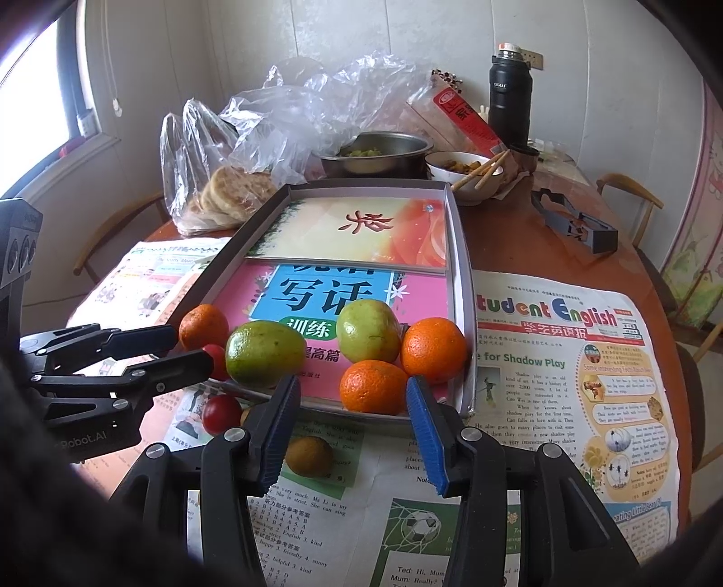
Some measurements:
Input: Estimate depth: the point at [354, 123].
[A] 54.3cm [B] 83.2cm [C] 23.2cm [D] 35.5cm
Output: D
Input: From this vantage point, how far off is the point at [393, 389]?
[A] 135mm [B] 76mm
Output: A
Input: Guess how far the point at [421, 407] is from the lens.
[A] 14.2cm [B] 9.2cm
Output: B
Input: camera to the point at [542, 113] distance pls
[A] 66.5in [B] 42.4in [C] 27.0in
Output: C
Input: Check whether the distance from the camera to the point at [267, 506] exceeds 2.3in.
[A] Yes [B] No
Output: A
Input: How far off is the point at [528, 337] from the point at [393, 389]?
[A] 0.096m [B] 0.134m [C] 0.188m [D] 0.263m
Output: B
